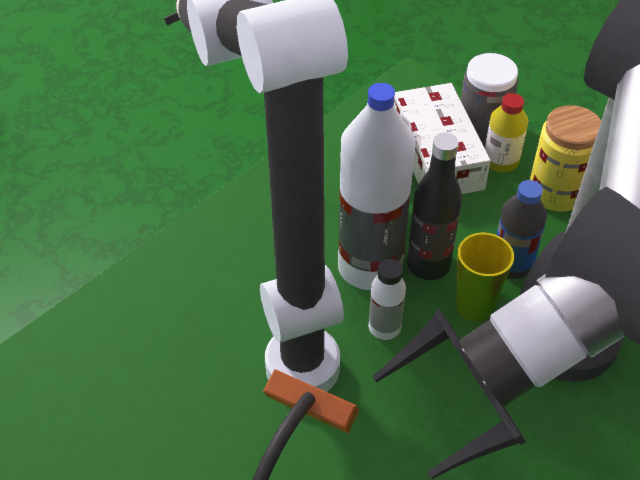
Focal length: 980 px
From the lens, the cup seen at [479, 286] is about 1.2 m away.
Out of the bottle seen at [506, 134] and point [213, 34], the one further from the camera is the bottle seen at [506, 134].
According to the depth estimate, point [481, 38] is 3.0 m from the camera.
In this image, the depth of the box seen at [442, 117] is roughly 1.4 m.
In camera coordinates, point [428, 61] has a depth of 2.9 m.
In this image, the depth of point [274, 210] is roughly 1.0 m.
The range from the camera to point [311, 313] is 1.1 m.
